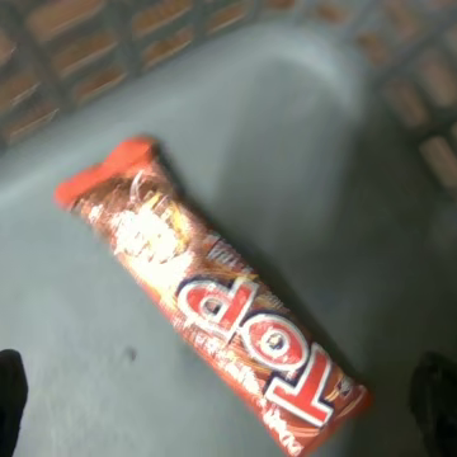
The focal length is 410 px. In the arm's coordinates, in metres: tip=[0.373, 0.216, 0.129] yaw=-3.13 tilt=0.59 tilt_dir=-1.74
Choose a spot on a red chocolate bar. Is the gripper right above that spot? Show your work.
Red chocolate bar: at (213, 316)
Where the gripper would land: (189, 326)
Error right in the image ≈ 0.011 m
Error up in the image ≈ 0.005 m
Image right, in the arm's axes = (cos(yaw), sin(yaw)) = (cos(-3.13), sin(-3.13)) = (-1.000, -0.012)
Image up, in the arm's axes = (-sin(yaw), cos(yaw)) = (0.012, -1.000)
Move = error right · image right + error up · image up = 0.011 · (-1.000, -0.012) + 0.005 · (0.012, -1.000) = (-0.011, -0.005) m
Target = tip + move = (0.373, 0.216) + (-0.011, -0.005) = (0.362, 0.211) m
Distance to move = √((-0.011)² + (-0.005)²) = 0.012 m
Lined up (within 0.02 m)? 0.012 < 0.02, so yes
